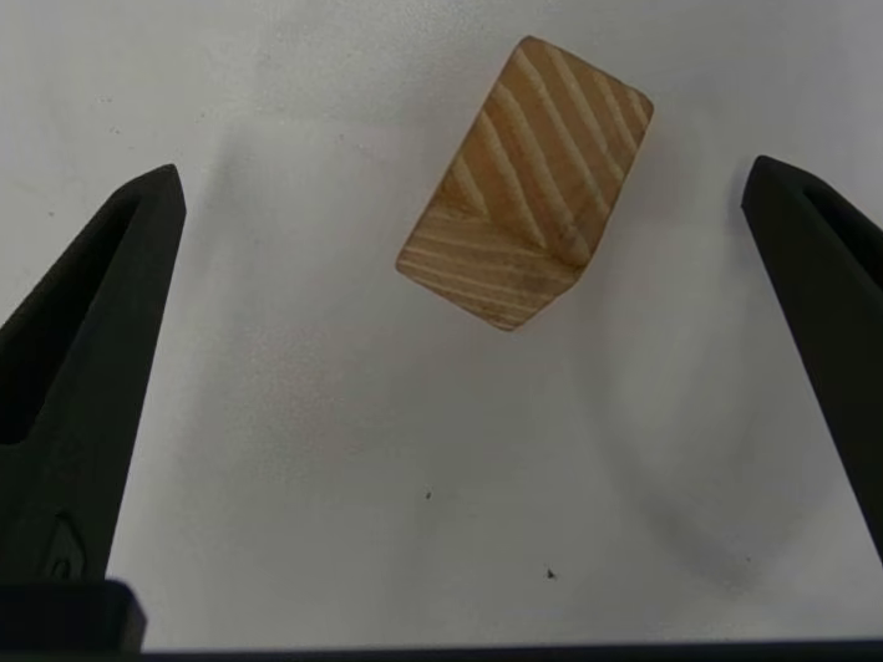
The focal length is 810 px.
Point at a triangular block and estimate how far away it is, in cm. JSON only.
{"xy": [528, 184], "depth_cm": 12.0}
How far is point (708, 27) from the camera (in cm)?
12.7
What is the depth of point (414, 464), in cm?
15.9
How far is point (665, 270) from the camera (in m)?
0.139
